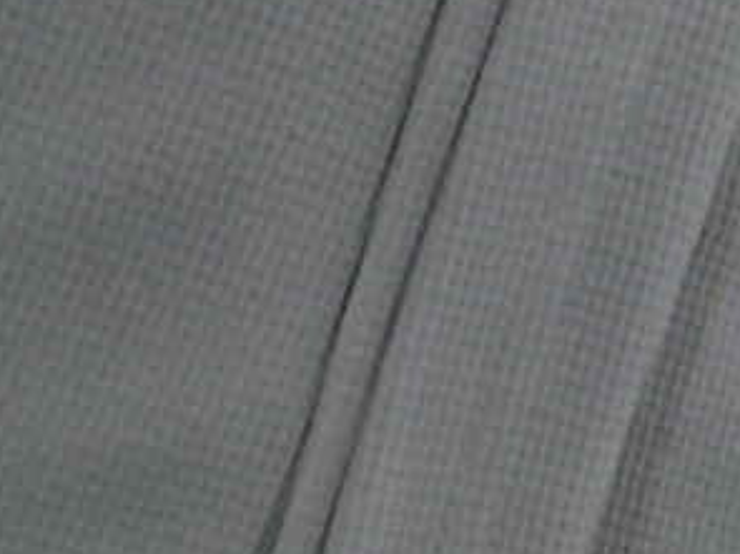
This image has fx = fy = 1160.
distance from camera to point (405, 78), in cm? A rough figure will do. About 15 cm from the camera.
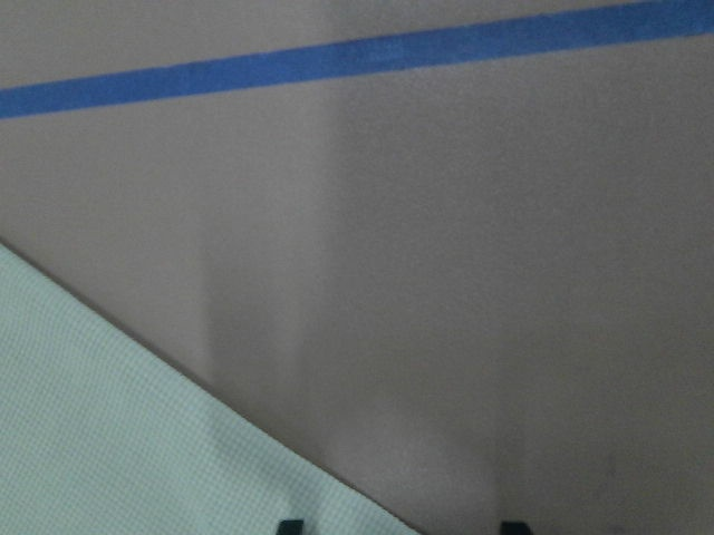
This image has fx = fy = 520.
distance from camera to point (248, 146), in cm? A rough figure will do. About 16 cm from the camera.
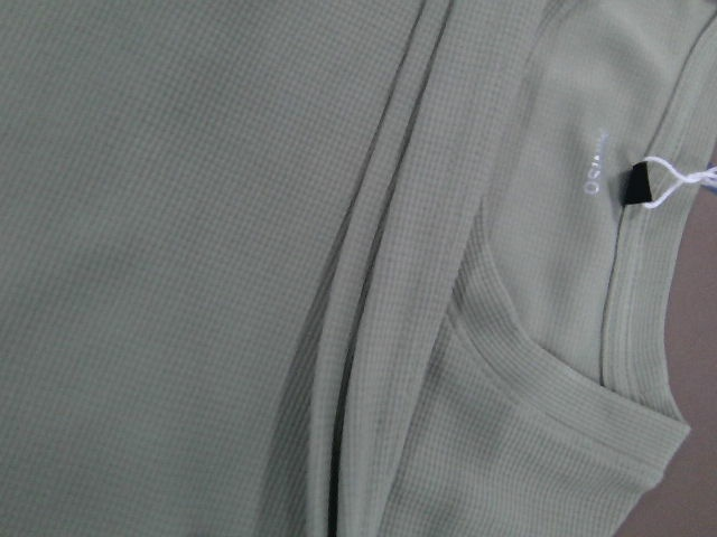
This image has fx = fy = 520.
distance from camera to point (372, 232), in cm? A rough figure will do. About 17 cm from the camera.
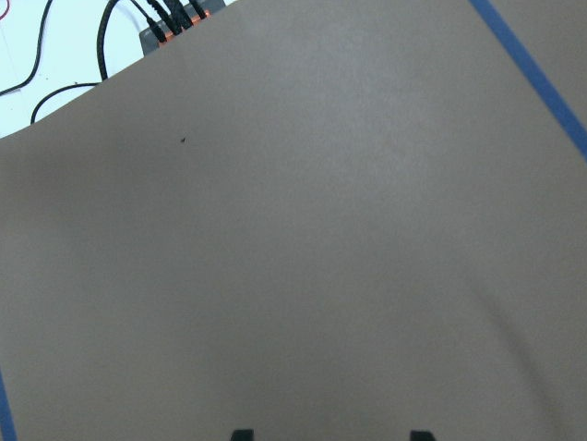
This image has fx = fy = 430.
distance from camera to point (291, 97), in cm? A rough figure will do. About 29 cm from the camera.
